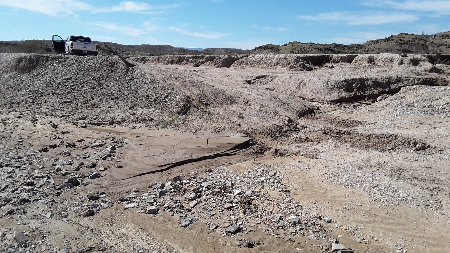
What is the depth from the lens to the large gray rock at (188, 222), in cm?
441.8
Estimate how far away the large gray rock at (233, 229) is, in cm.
419.5
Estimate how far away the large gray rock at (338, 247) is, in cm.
378.1
